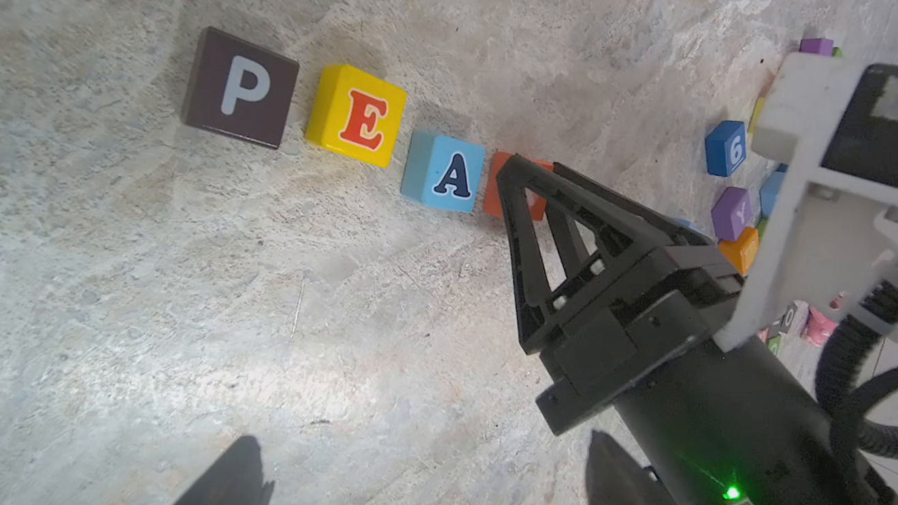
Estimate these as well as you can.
How far must the arm move sideways so the gripper is aligned with the block seen at x=358, y=110? Answer in a sentence. Answer: That's 2.5 centimeters left.
How far must the fingertips go to be at the cube seen at x=444, y=161? Tell me briefly. Answer: Something like 11.4 centimeters.
I want to point straight at the block seen at x=358, y=110. In my camera view, up or down? Answer in a sentence. Answer: Go up to aim at the block seen at x=358, y=110.
